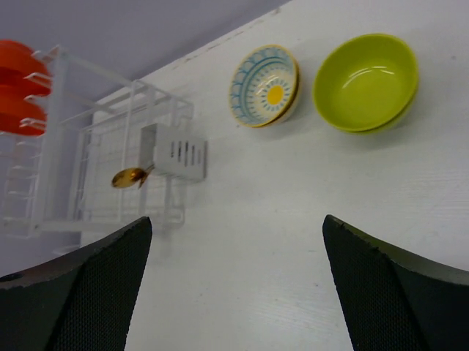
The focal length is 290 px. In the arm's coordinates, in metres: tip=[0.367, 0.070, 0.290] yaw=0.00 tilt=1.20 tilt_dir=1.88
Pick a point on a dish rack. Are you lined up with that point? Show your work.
Dish rack: pixel (158, 131)
Spot straight below the gripper: (375, 232)
Offset right in the image ≈ -0.288 m
Offset up in the image ≈ 0.165 m
Image right, in the arm's axes = (cos(yaw), sin(yaw)) = (cos(0.00), sin(0.00)) = (1.000, 0.000)
Image up, in the arm's axes = (-sin(yaw), cos(yaw)) = (0.000, 1.000)
Move = offset right * image right + offset up * image up = -0.288 * (1.000, 0.000) + 0.165 * (0.000, 1.000) = (-0.288, 0.165) m
New position = tip + move = (0.367, 0.070) + (-0.288, 0.165) = (0.079, 0.235) m
Distance to move = sqrt((-0.288)^2 + 0.165^2) = 0.332 m
Lined up (within 0.02 m)? 0.332 >= 0.02, so no
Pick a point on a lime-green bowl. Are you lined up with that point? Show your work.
Lime-green bowl: pixel (367, 80)
Spot straight below the gripper: (375, 232)
Offset right in the image ≈ 0.018 m, after correcting for the viewing angle (in raw pixels, the point is left of the landing spot)
Offset up in the image ≈ 0.187 m
Image right, in the arm's axes = (cos(yaw), sin(yaw)) = (cos(0.00), sin(0.00)) = (1.000, 0.000)
Image up, in the arm's axes = (-sin(yaw), cos(yaw)) = (0.000, 1.000)
Move = offset right * image right + offset up * image up = 0.018 * (1.000, 0.000) + 0.187 * (0.000, 1.000) = (0.018, 0.187) m
New position = tip + move = (0.367, 0.070) + (0.018, 0.187) = (0.385, 0.257) m
Distance to move = sqrt(0.018^2 + 0.187^2) = 0.188 m
Lined up (within 0.02 m)? 0.188 >= 0.02, so no
